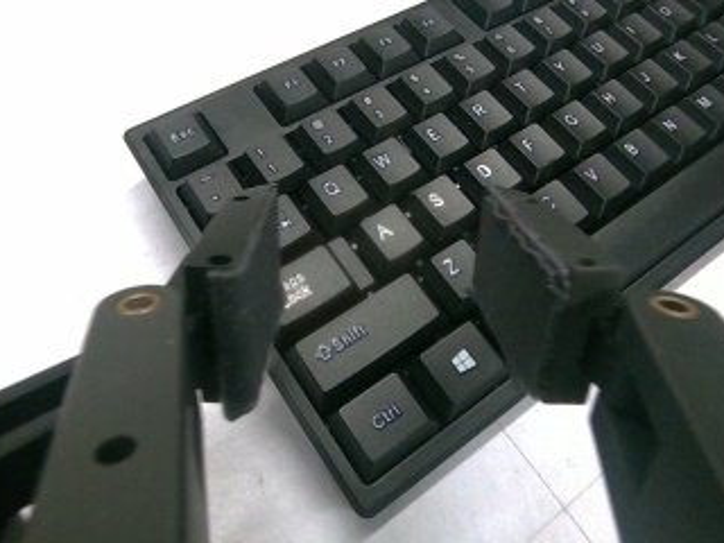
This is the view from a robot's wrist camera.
### How far back from the lens is the keyboard (centimeters)? Leave out the unit.
16.0

### Planning a pinch grasp on the key at (381, 424): how wide is it (centimeters)? Leave out the unit.
2.0

### Measure how far the key at (381, 424) and the keyboard at (630, 107) are from each other. In centimeters, please. Leave out the unit.
13.2

